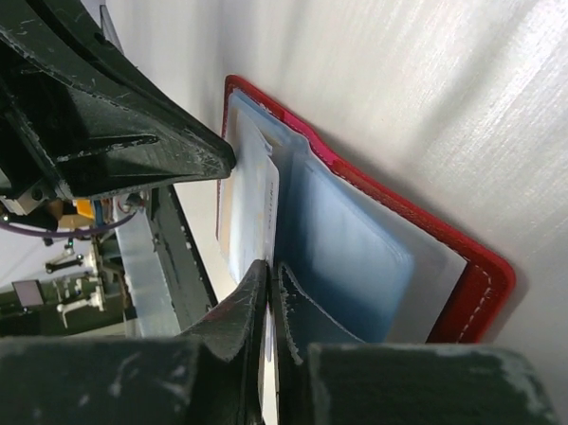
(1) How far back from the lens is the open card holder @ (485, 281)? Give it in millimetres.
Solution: Looking through the camera, the open card holder @ (485, 281) is about 83 millimetres away.
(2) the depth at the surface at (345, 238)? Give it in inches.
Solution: The surface at (345, 238) is at a depth of 4.5 inches.
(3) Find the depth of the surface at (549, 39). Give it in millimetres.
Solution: Looking through the camera, the surface at (549, 39) is about 68 millimetres away.
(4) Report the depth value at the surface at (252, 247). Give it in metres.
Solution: Looking through the camera, the surface at (252, 247) is about 0.168 metres away.
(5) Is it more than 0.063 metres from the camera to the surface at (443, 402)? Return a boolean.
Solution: False
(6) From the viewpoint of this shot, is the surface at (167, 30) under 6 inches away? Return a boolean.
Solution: False
